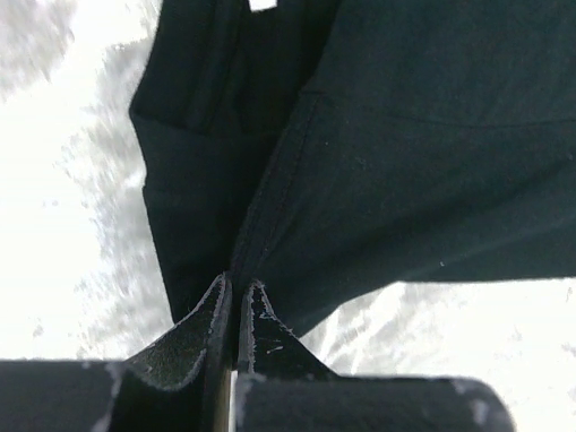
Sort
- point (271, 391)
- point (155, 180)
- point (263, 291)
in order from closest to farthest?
point (271, 391) → point (263, 291) → point (155, 180)

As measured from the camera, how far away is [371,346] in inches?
8.91

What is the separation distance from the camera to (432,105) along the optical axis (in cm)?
18.7

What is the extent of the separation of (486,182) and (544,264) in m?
0.066

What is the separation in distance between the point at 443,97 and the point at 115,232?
0.143 m

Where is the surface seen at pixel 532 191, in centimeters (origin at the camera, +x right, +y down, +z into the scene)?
(11.0, -1.1, 20.8)

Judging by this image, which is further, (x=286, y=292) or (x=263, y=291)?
(x=286, y=292)

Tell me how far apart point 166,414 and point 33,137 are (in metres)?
0.142

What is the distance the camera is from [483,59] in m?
0.186

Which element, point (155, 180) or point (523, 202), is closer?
point (155, 180)

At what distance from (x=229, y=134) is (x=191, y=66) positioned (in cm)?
2.8

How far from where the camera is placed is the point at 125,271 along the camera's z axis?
0.177m

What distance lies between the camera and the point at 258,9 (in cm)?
16.2

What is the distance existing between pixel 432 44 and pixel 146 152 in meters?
0.118

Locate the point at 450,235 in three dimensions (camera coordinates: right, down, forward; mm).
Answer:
(73, 9, 203)

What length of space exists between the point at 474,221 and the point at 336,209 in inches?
2.61

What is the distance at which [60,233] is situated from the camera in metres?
0.165

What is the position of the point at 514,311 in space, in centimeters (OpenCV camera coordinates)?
(12.4, 5.3, 24.9)

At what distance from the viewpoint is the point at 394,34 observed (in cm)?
17.3

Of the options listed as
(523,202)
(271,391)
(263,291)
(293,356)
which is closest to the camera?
(271,391)

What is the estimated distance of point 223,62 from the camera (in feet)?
0.527

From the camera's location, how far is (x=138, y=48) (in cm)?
15.5

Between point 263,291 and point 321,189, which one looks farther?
point 321,189
